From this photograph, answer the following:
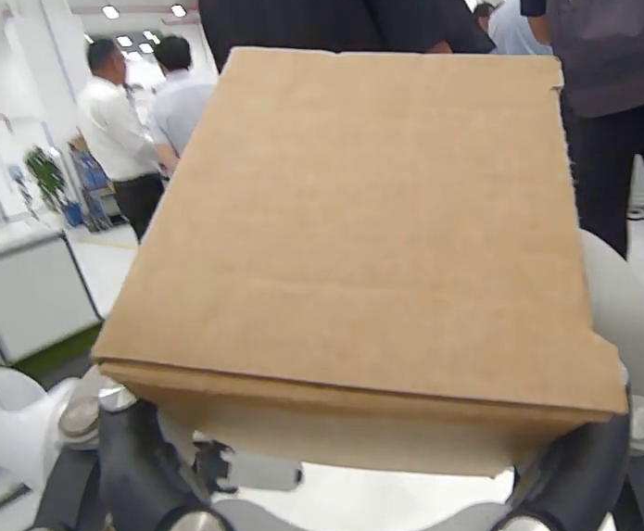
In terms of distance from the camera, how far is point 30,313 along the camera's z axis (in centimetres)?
147.3

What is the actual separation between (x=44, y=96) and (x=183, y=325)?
223.09 inches

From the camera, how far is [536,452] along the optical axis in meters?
0.078

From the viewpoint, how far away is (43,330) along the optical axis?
1500 millimetres

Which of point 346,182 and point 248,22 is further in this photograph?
point 248,22

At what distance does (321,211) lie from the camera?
0.286 feet

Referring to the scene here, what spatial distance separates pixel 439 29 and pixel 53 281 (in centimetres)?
141.8

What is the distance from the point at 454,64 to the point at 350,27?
64.7 centimetres

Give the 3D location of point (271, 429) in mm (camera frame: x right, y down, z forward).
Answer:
(-10, 30, 87)

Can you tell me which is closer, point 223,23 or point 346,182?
point 346,182

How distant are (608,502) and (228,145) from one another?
9.6 centimetres

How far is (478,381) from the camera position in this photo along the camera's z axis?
66mm

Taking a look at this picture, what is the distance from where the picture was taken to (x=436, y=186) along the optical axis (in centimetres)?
8.7

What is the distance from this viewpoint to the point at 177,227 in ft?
0.293

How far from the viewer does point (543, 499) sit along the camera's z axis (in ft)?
0.207

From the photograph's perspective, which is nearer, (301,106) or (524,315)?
(524,315)

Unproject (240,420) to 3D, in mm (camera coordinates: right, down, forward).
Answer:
(-15, 28, 84)

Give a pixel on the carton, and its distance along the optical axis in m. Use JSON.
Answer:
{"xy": [367, 263], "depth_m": 0.080}
